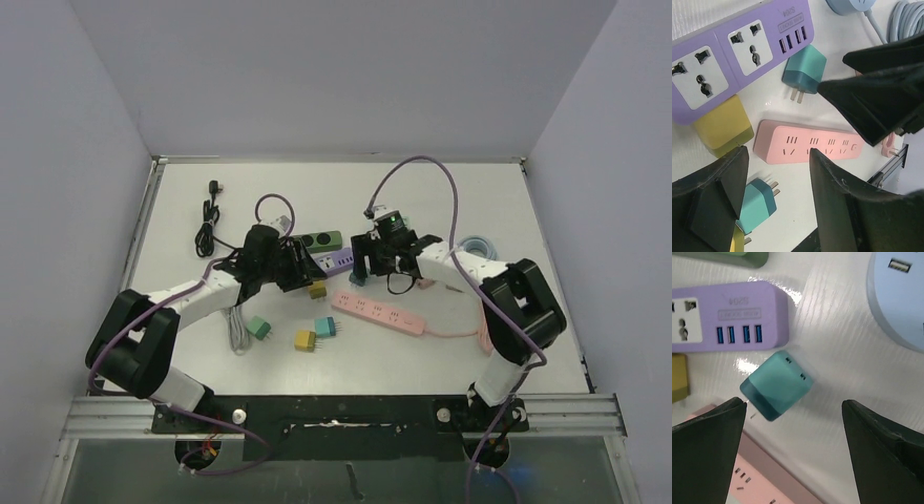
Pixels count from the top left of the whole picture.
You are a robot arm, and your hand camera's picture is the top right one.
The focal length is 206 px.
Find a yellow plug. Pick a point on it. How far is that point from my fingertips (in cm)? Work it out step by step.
Where the fingertips would meet: at (777, 150), depth ~ 15.0 cm
Yellow plug: at (721, 128), depth ~ 16.7 cm
Forward = object depth - fingertip depth = 16.7 - 15.0 = 1.7 cm
Right of the fingertips ~ -4.6 cm
Down from the fingertips ~ -1.5 cm
Total distance = sqrt(forward**2 + right**2 + down**2) = sqrt(1.7**2 + (-4.6)**2 + (-1.5)**2) = 5.1 cm
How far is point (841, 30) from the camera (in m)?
0.288
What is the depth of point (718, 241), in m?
0.088
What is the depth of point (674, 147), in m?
0.170
